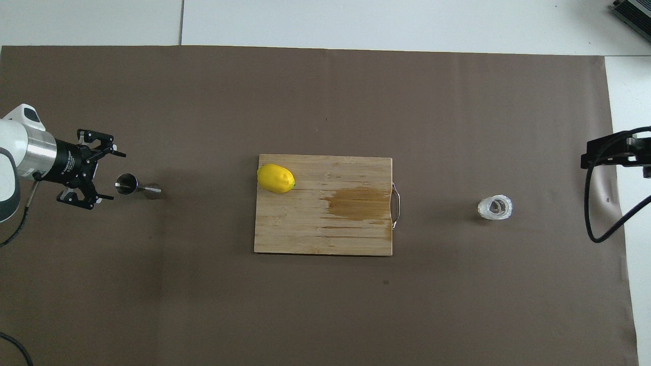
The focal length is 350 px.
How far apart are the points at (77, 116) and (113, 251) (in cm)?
36.3
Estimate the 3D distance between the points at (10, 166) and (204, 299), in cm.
48.6
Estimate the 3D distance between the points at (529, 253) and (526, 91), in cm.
42.5
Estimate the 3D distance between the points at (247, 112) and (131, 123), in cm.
29.7
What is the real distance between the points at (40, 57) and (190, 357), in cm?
87.5
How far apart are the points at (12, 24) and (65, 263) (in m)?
0.665
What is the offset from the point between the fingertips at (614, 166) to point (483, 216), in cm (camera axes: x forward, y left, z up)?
34.6, 3.7, -10.8
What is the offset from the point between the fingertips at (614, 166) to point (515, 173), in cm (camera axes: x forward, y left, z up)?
37.1, -5.6, 0.1
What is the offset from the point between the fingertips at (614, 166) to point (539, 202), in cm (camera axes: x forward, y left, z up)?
36.7, -11.5, -7.3
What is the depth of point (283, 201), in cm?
85.6
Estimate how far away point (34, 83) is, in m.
0.921
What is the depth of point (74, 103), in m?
0.900
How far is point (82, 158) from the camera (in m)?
0.629
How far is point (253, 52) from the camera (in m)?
0.927
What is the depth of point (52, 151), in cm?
57.2
